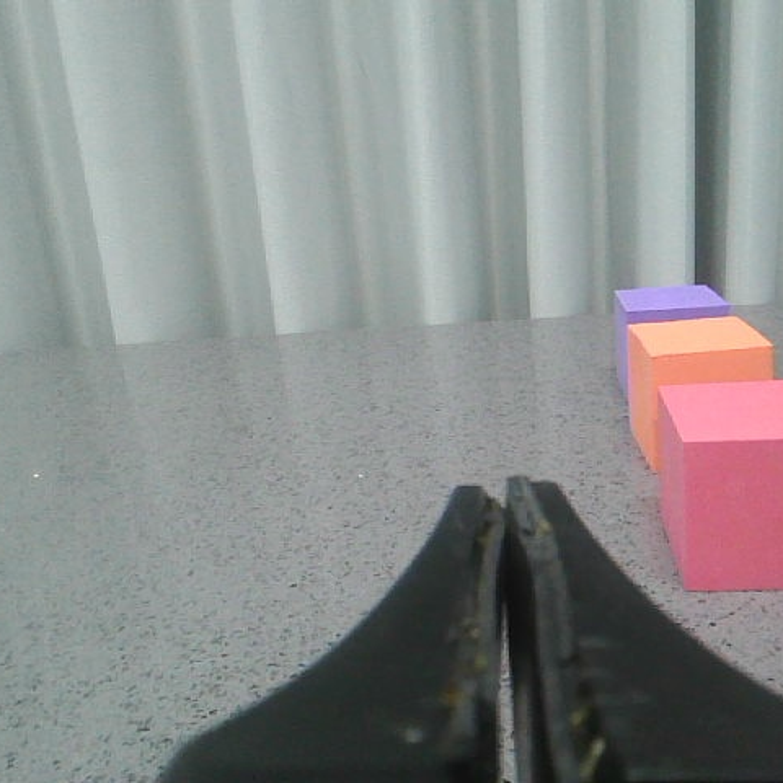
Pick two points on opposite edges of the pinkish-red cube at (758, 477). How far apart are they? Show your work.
Real size ≈ 8.0 cm
Endpoints: (756, 382), (761, 588)
Size in pixels = sqrt((761 - 756)^2 + (588 - 382)^2) = 206 px
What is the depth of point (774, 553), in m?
0.289
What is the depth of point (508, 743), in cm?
25.1
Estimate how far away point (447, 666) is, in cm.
7.1
